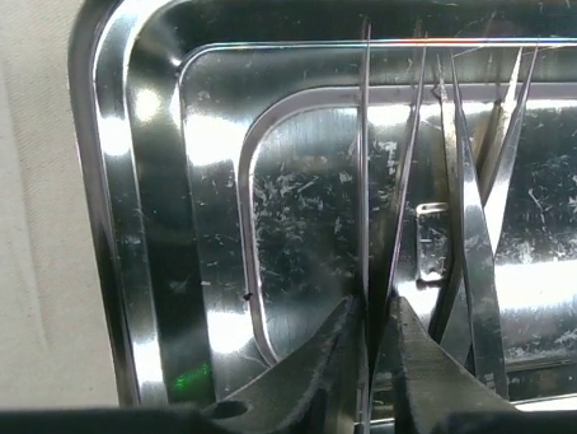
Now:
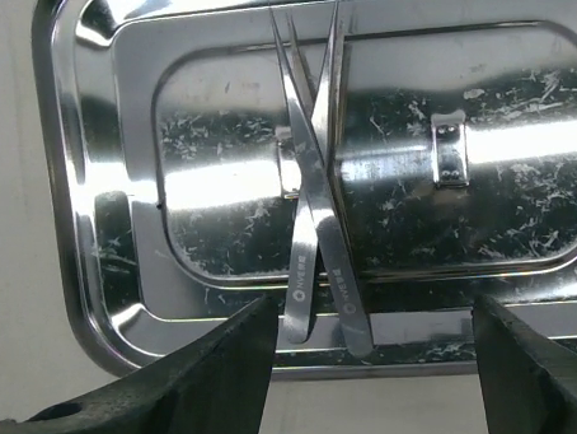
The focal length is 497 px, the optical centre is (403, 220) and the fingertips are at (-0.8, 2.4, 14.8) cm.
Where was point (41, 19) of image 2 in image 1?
[81, 40]
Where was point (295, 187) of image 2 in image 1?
[434, 273]
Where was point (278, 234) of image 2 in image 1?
[409, 328]
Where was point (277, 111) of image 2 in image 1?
[419, 179]
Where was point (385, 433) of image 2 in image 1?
out of view
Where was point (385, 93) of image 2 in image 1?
[548, 162]
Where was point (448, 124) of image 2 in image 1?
out of view
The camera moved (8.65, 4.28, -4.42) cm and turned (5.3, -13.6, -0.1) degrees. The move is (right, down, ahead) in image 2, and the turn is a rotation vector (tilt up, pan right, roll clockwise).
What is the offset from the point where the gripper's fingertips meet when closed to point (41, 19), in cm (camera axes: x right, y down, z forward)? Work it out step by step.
Same point in image 1: (81, 40)
Lens distortion: small
Corrected for the turn = (81, 40) rotated by (-5.3, 13.6, 0.1) degrees = (235, 107)
Shift in x = 235 - 41 = 194 px
Pixels from centre = 235 - 403 = -168 px
Depth = (focal length · move right - pixels from centre · move ahead) / shift = (497 · 8.65 - (-168) · (-4.42)) / 194 = (4299.05 - 742.56) / 194 = 3556.49 / 194 = 18.3 cm
Right of the camera ≈ -13.5 cm
Down from the camera ≈ -7.5 cm
From the fingertips = (right, down, depth) - fingertips = (-13.5, -7.5, 18.3) - (-0.8, 2.4, 14.8) = (-12.7, -9.9, 3.5) cm
Between the fingers? no
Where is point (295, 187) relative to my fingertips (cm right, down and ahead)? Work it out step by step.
Same point in image 1: (434, 273)
Lens distortion: small
Corrected for the turn = (434, 273) rotated by (-5.3, 13.6, 0.1) degrees = (558, 324)
Shift in x = 558 - 295 = 263 px
Pixels from centre = 558 - 403 = 155 px
Depth = (focal length · move right - pixels from centre · move ahead) / shift = (497 · 8.65 - 155 · (-4.42)) / 263 = (4299.05 - (-685.1)) / 263 = 4984.15 / 263 = 19.0 cm
Right of the camera = (x - centre x) · depth / focal length = (295 - 403) · 19.0 / 497 = -4.1 cm
Down from the camera = (y - centre y) · depth / focal length = (187 - 220) · 19.0 / 497 = -1.3 cm
From the fingertips = (right, down, depth) - fingertips = (-4.1, -1.3, 19.0) - (-0.8, 2.4, 14.8) = (-3.3, -3.7, 4.2) cm
Between the fingers? no
